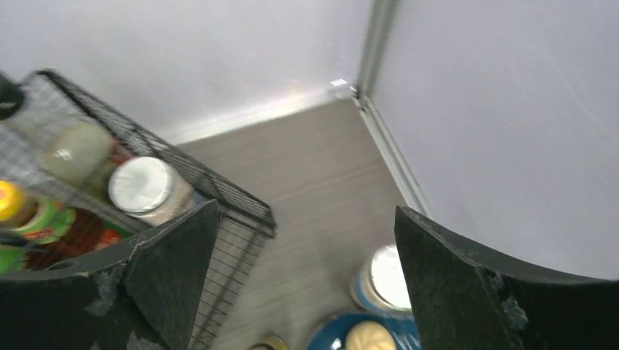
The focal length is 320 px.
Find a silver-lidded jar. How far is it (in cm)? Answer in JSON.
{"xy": [151, 193], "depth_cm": 29.2}
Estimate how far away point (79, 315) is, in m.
0.062
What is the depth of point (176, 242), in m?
0.105
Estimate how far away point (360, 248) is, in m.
0.457
